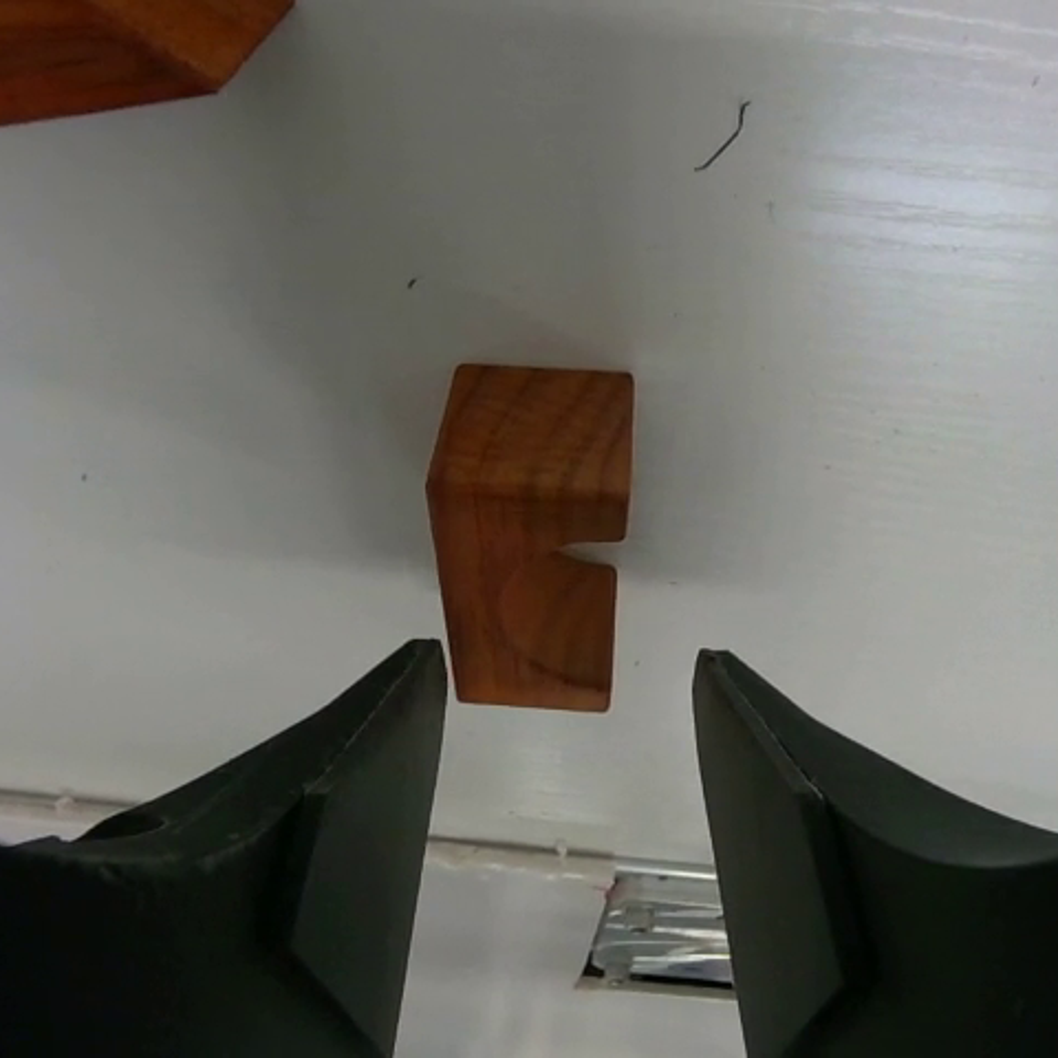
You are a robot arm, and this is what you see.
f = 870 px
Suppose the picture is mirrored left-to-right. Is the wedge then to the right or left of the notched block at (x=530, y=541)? Right.
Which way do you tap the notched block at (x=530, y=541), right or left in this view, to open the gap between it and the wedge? Right.
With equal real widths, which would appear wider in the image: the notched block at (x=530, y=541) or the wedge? The wedge.
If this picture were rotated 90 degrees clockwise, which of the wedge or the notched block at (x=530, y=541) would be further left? The notched block.
